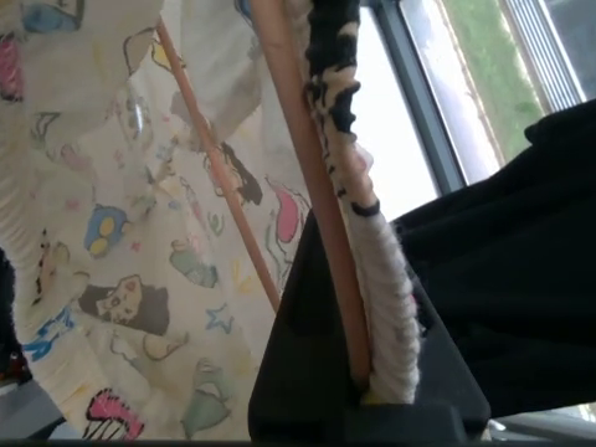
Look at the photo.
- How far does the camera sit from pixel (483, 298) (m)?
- Roughly 0.508 meters.
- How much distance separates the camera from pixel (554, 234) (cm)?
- Roughly 48.9 centimeters.
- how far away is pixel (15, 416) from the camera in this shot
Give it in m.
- Roughly 0.697 meters.
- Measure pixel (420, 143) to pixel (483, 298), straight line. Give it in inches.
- Roughly 34.0 inches.
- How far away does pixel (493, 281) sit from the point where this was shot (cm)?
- Roughly 51.5 centimeters.
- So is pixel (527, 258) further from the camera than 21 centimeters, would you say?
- Yes.
